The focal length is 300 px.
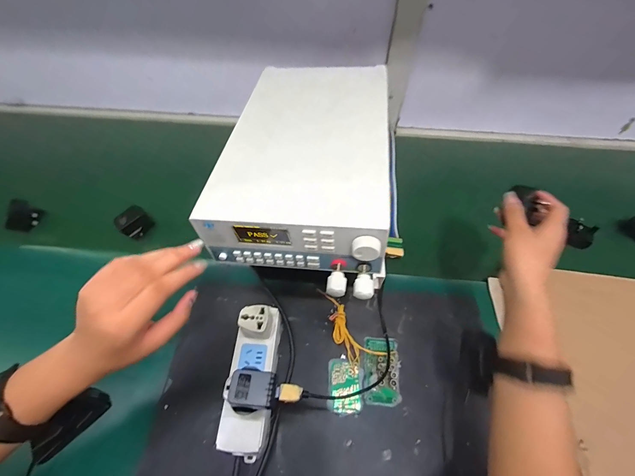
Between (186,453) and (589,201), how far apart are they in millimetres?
1062

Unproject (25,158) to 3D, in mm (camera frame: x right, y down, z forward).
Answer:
(-701, -191, 728)

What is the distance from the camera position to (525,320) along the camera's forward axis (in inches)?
12.13

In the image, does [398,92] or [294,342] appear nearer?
[294,342]

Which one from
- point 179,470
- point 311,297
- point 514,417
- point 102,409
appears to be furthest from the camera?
point 311,297

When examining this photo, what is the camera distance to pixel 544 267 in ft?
1.07

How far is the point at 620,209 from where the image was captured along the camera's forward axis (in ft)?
2.49

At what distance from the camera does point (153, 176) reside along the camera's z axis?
1.02 meters

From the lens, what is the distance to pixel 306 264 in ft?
1.21

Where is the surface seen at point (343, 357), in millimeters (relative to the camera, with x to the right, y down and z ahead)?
(37, 167, 426)

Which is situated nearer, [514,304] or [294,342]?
[514,304]

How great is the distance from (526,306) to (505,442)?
0.13m

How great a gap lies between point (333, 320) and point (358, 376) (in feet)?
0.27

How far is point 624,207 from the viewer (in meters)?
0.75

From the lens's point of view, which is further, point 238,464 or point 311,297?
point 311,297

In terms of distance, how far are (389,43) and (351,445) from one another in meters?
0.69

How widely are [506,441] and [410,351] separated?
15.3 centimetres

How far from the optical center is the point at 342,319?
1.452 ft

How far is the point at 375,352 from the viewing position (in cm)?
42.3

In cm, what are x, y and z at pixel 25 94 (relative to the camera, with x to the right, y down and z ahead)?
(-144.9, -71.2, 150.4)

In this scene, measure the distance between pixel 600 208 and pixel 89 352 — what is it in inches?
42.96

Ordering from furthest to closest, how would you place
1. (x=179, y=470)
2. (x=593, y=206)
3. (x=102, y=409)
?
(x=593, y=206), (x=179, y=470), (x=102, y=409)

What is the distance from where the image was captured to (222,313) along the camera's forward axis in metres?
0.46
